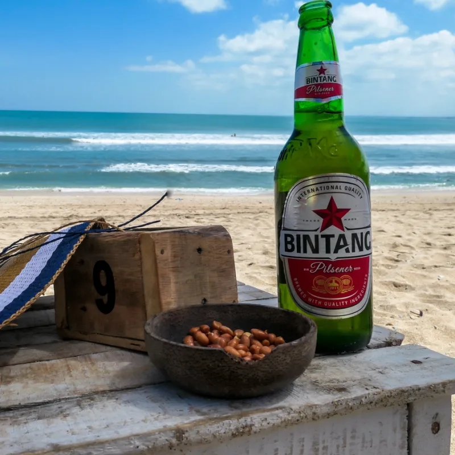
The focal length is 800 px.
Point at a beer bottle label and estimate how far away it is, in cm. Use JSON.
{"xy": [327, 245], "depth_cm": 60.9}
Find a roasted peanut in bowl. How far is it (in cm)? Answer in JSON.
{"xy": [230, 348], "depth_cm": 54.7}
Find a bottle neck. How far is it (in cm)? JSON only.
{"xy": [318, 79], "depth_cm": 62.6}
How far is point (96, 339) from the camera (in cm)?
68.5
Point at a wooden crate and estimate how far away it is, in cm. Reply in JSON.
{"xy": [141, 280], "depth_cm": 65.8}
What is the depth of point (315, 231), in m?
0.610
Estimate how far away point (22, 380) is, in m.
0.589
